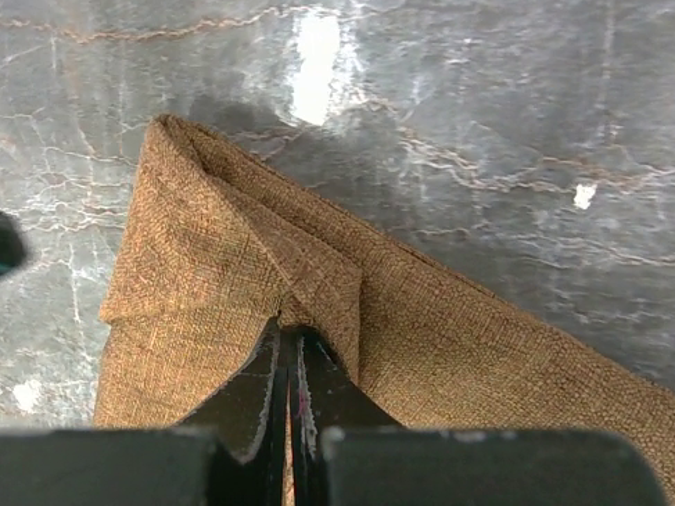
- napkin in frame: yes
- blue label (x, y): not in the image
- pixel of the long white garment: not in the image
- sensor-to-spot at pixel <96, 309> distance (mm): 190
